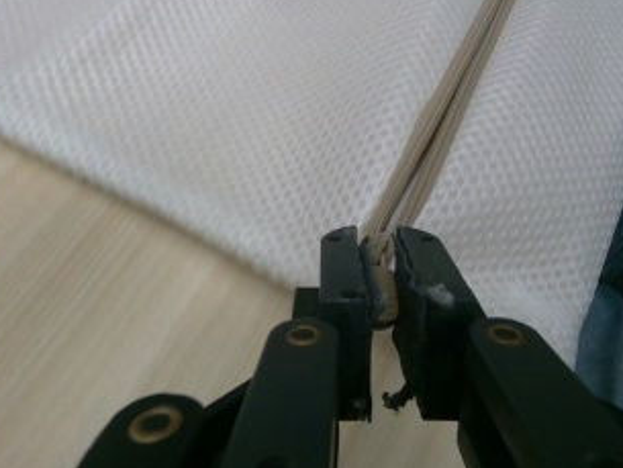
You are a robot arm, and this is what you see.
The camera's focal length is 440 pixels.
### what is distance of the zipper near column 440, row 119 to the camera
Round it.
17 cm

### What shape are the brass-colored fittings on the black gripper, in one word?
Round

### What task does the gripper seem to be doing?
Zipping or unzipping a mesh bag.

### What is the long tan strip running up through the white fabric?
It is a zipper.

